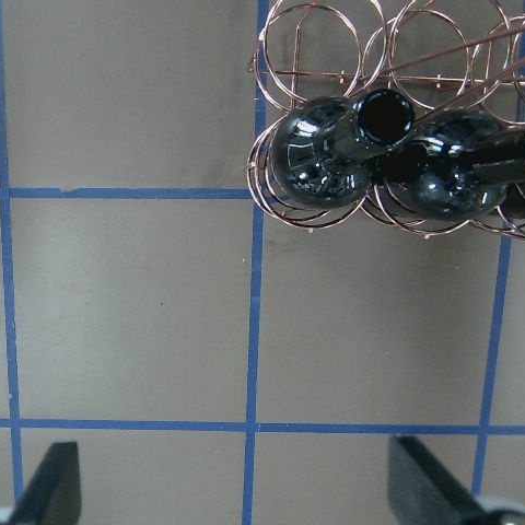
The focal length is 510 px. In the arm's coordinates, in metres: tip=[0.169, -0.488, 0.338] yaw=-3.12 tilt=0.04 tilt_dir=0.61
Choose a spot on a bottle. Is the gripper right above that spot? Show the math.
Bottle: pixel (454, 172)
Spot straight below the gripper: (217, 282)
Gap right in the image ≈ 0.138 m
Gap up in the image ≈ 0.094 m
Image right, in the arm's axes = (cos(yaw), sin(yaw)) = (cos(-3.12), sin(-3.12)) = (-1.000, -0.022)
Image up, in the arm's axes = (-sin(yaw), cos(yaw)) = (0.022, -1.000)
Move = gap right × image right + gap up × image up = 0.138 × (-1.000, -0.022) + 0.094 × (0.022, -1.000) = (-0.136, -0.097) m
New position = tip + move = (0.169, -0.488) + (-0.136, -0.097) = (0.033, -0.585) m
Length of the move = √((-0.136)² + (-0.097)²) = 0.167 m
Lined up (within 0.02 m)? 0.167 ≥ 0.02, so no
